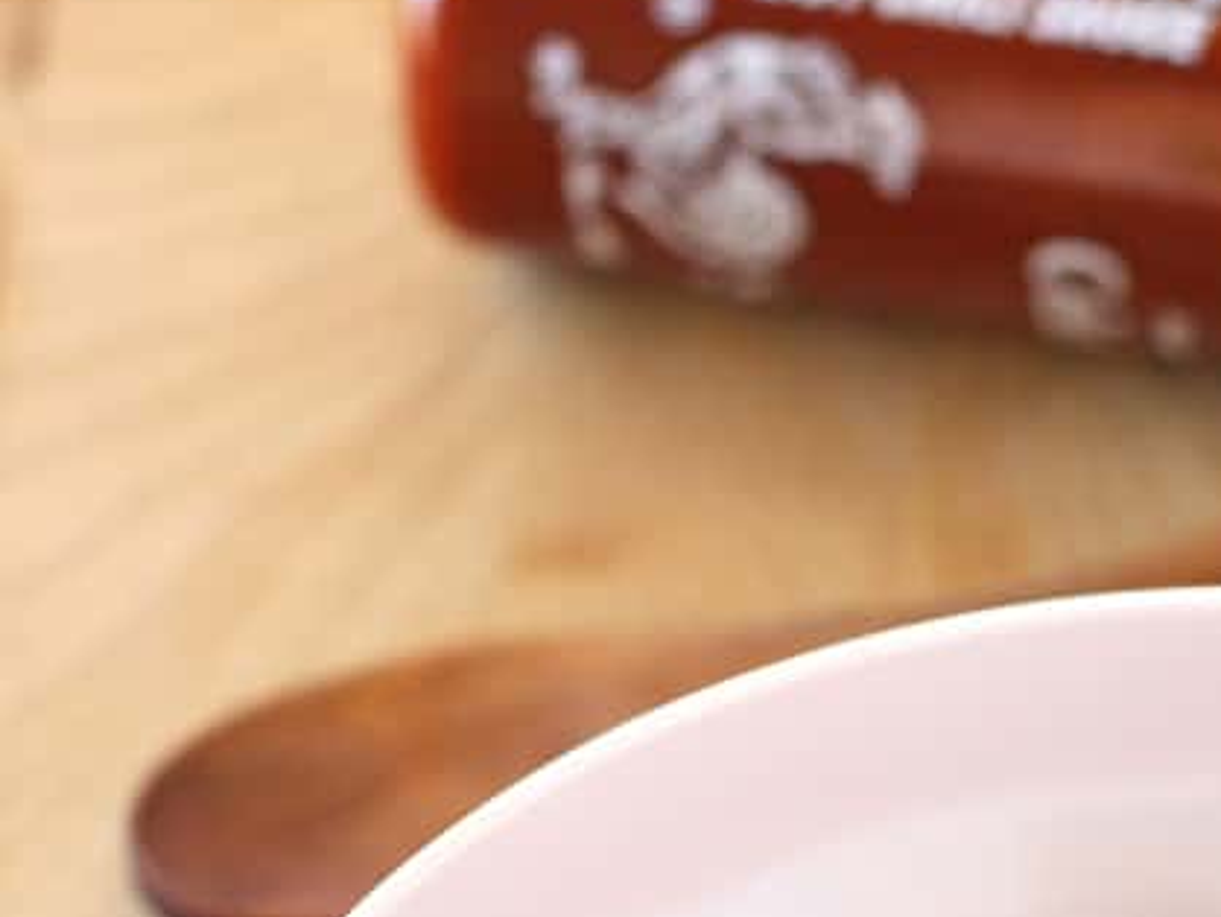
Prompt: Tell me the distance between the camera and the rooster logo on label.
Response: Roughly 24.7 inches

